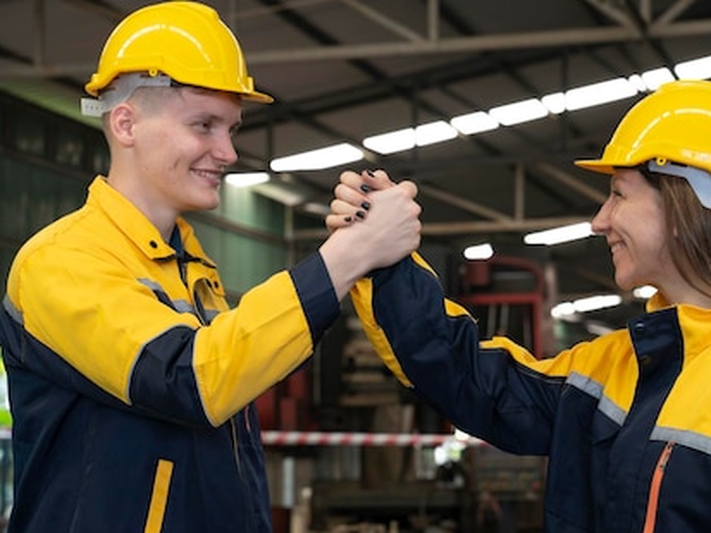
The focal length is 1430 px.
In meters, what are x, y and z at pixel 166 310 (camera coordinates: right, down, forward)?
(-0.31, 0.07, 2.38)

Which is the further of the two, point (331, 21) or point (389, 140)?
point (389, 140)

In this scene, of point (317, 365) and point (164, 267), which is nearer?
point (164, 267)

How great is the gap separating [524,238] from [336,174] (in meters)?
4.79

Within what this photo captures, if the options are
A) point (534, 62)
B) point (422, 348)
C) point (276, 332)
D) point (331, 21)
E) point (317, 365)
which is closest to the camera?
point (276, 332)

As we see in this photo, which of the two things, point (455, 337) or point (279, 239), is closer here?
point (455, 337)

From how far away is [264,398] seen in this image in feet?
39.2

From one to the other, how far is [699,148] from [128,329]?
3.50 feet

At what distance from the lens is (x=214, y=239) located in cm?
1915

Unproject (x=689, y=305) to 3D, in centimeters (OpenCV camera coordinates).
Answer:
(61, 7, 259)

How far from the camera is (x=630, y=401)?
8.52ft

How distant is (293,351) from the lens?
228cm

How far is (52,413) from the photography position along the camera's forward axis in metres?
2.48

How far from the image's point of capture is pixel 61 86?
15275mm

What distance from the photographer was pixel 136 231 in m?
2.59

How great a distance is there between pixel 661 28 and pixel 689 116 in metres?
10.1

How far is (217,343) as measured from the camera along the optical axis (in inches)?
88.7

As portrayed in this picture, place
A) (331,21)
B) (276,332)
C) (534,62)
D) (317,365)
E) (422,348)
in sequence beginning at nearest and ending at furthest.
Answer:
(276,332) → (422,348) → (317,365) → (331,21) → (534,62)

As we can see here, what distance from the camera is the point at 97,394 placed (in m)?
2.40

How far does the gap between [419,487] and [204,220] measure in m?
8.87

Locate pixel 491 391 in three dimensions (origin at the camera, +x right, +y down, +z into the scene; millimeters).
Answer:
(270, 247, 2830)

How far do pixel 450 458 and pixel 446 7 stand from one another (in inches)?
237

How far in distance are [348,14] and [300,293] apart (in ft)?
42.2
